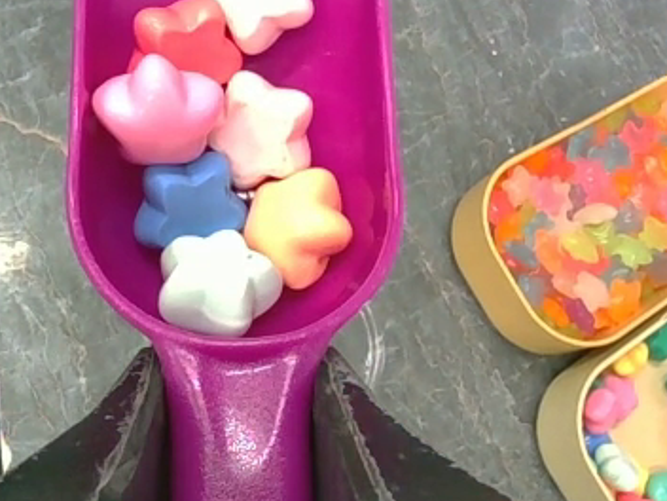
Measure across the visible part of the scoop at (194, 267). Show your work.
Real span ≈ 4.8 cm
Endpoints: (86, 267), (389, 267)
Span in pixels = 389 - 86 = 303 px
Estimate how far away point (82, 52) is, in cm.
14.5
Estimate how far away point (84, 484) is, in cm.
8.5
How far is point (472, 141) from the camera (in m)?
0.455
